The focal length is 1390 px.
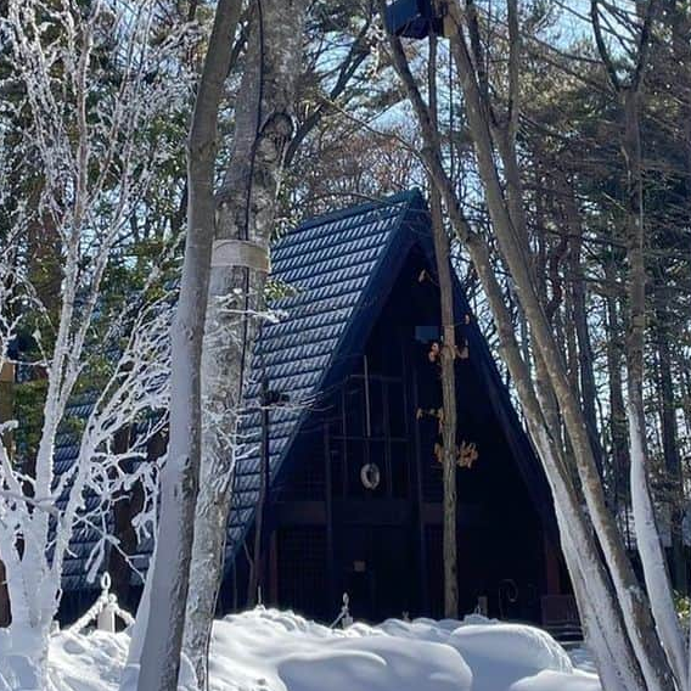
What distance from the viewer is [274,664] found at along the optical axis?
6.81m

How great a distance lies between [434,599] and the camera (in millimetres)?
15414

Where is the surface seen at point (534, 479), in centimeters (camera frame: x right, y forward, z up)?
(192, 1425, -136)

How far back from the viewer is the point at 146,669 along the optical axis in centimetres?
263

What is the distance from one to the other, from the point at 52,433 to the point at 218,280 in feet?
3.38

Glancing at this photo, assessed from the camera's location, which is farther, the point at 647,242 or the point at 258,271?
the point at 647,242

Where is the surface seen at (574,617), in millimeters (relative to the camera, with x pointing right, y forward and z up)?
(2424, 14888, -2870)

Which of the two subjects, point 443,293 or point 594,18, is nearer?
point 594,18

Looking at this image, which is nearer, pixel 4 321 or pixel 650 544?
pixel 650 544

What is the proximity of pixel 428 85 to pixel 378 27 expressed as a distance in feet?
3.23

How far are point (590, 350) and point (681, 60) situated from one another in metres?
11.5

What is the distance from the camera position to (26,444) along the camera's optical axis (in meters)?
11.9

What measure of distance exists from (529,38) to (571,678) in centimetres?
622

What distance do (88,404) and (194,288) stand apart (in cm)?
1018

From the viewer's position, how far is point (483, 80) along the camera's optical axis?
5721 mm

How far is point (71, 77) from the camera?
6.92m

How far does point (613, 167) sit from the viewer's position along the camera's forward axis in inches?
489

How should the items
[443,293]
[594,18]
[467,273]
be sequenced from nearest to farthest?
[594,18]
[443,293]
[467,273]

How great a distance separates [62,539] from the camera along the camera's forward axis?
605 centimetres

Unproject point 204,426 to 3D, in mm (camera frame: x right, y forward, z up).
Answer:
(-590, 5851, -338)

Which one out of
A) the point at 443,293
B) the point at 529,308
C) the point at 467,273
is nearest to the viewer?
the point at 529,308

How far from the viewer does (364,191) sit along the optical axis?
800 inches

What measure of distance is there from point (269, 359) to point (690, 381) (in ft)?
22.7
